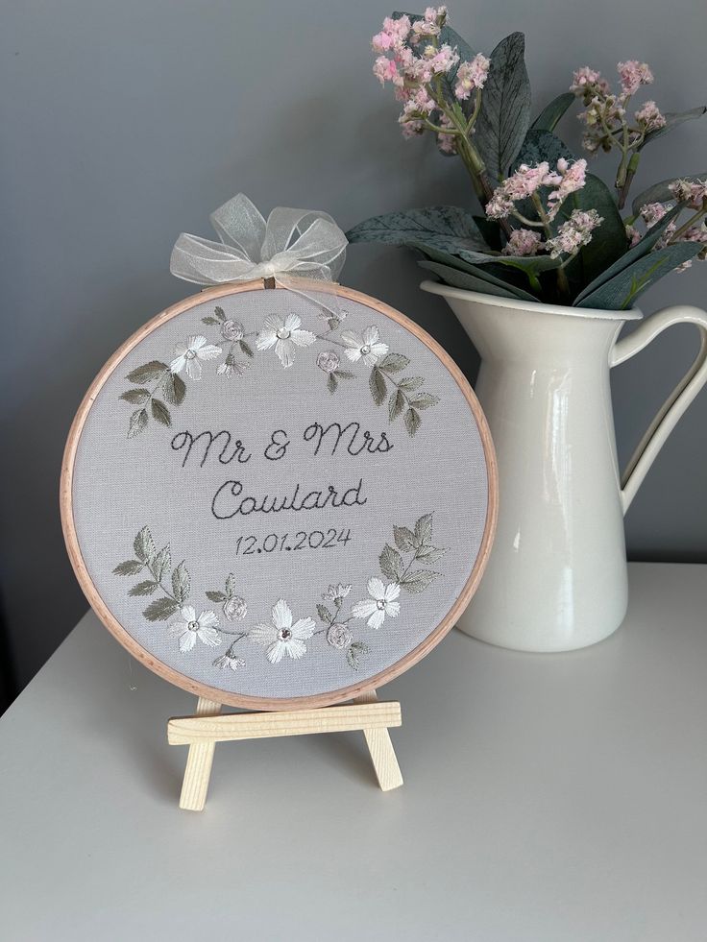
What is the longest dimension of the white organza ribbon bow at <261, 247>?
7.8 centimetres
Would you say the light gray linen fabric at <280, 572> is wider than 7 centimetres? Answer yes or no.
yes
How wide is the embroidery hoop at <214, 690> from the gripper's point of view?
18.4 centimetres
How far does the pitcher rim at <529, 303> extend at its longest?
10.3 centimetres
Find the distance between the light gray linen fabric at <280, 572> and the camera.
54.8 centimetres
Tell me how far into the scene the pitcher rim at <529, 303> sits, measured from the camera.
58.2 centimetres
